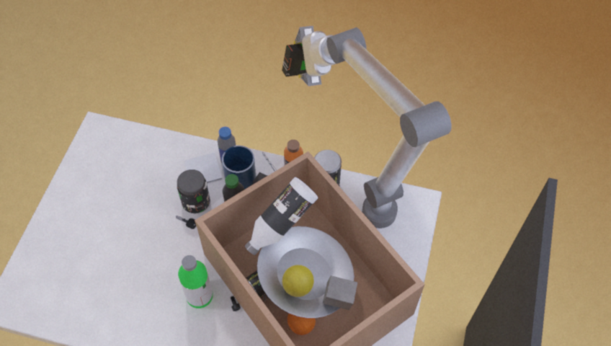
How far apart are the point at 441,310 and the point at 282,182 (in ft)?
3.593

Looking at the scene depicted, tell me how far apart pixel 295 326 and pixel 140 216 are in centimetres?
47.9

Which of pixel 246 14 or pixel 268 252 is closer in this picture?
pixel 268 252

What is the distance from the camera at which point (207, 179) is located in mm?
1791

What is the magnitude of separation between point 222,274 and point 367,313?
33.6 cm

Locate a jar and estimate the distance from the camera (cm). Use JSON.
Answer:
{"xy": [193, 191], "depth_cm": 166.3}

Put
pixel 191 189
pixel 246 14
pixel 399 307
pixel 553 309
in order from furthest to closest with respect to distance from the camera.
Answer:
pixel 246 14
pixel 553 309
pixel 191 189
pixel 399 307

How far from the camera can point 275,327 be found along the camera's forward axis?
1.421 metres

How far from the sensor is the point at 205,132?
2883mm

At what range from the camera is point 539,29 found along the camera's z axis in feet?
10.434

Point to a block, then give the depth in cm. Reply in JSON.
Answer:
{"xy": [340, 293], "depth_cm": 149.0}

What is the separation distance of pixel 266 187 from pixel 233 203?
90 mm

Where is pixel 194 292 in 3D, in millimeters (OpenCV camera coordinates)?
(-235, 253, 1541)

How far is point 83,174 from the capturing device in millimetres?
1805

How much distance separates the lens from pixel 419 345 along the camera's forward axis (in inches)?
95.63

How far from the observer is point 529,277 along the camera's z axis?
1590 mm

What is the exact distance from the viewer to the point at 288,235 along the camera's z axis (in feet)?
5.225

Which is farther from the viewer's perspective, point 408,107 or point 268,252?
point 268,252

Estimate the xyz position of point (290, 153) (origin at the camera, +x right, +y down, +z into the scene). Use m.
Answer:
(-0.035, -0.046, 1.732)
